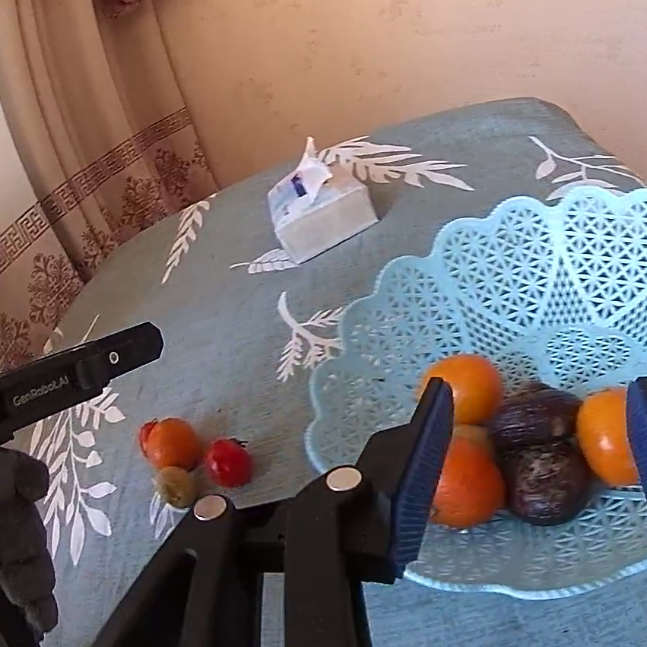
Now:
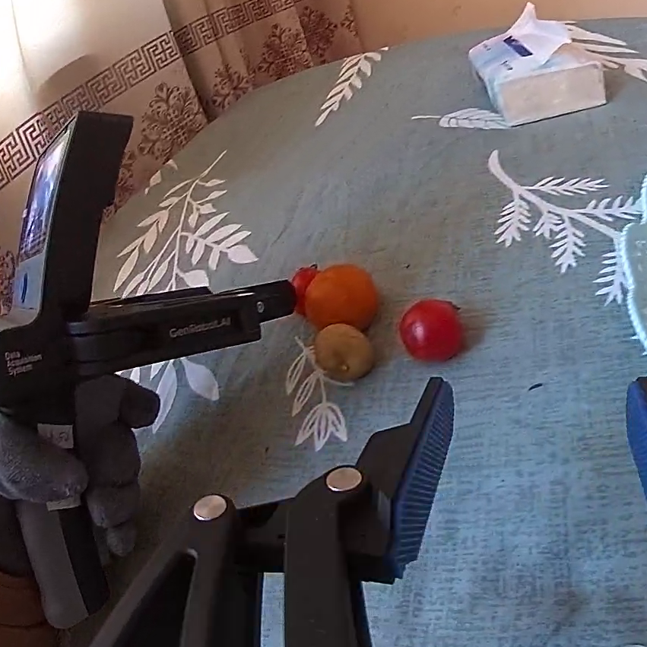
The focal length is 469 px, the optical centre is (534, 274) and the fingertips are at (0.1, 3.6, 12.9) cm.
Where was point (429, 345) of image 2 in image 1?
[224, 475]
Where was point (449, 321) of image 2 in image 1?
[237, 454]
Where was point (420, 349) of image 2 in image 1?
[219, 479]
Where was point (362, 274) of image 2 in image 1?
[183, 424]
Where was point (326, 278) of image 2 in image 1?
[158, 431]
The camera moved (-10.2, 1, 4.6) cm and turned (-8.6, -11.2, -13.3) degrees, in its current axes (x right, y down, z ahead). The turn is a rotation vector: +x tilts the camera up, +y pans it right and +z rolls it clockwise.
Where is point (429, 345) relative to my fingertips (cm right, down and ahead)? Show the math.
Same point in image 1: (224, 475)
Lens distortion: too large to triangulate
Estimated depth ≈ 20.1 cm
Right of the camera = (x - centre x) * depth / focal length = (429 - 534) * 20.1 / 469 = -4.5 cm
Down from the camera = (y - centre y) * depth / focal length = (345 - 274) * 20.1 / 469 = 3.0 cm
From the fingertips = (right, down, depth) - fingertips = (-4.5, 3.0, 20.1) - (0.1, 3.6, 12.9) = (-4.6, -0.6, 7.2) cm
Would the fingertips close on that exact spot? no
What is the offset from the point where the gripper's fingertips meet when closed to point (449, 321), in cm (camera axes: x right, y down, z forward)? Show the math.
Same point in image 1: (237, 454)
Lens distortion: too large to triangulate
Estimated depth ≈ 20.5 cm
Right of the camera = (x - centre x) * depth / focal length = (449 - 534) * 20.5 / 469 = -3.7 cm
Down from the camera = (y - centre y) * depth / focal length = (321 - 274) * 20.5 / 469 = 2.1 cm
From the fingertips = (right, down, depth) - fingertips = (-3.7, 2.1, 20.5) - (0.1, 3.6, 12.9) = (-3.8, -1.5, 7.6) cm
Would the fingertips close on that exact spot? no
